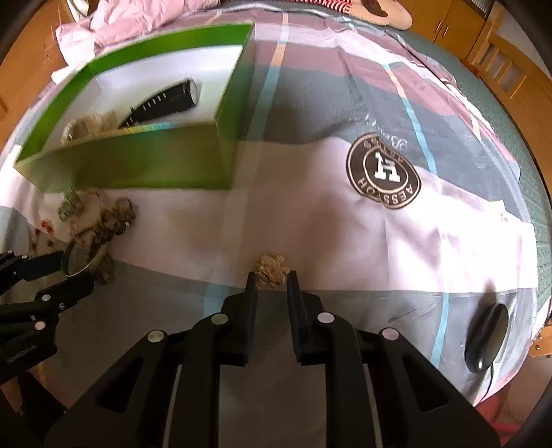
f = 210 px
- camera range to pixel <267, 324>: 13.0 cm.
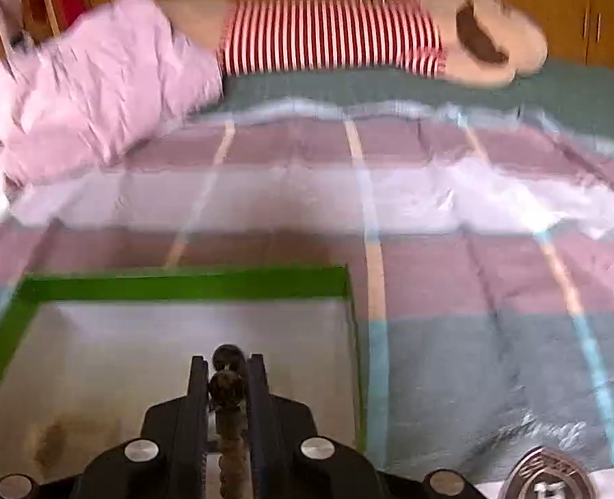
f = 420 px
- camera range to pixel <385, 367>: 31.2 cm.
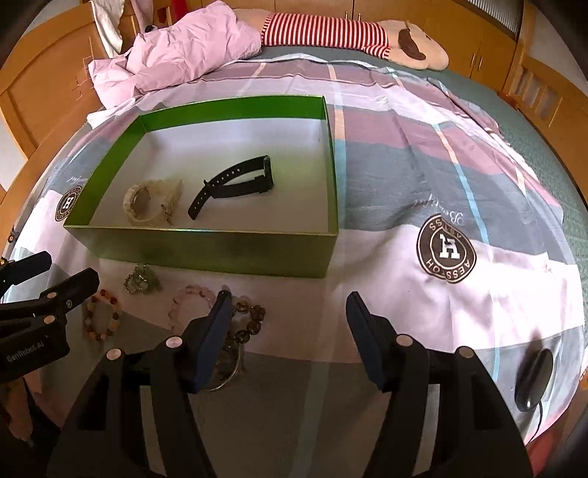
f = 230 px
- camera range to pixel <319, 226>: 22.0 cm.
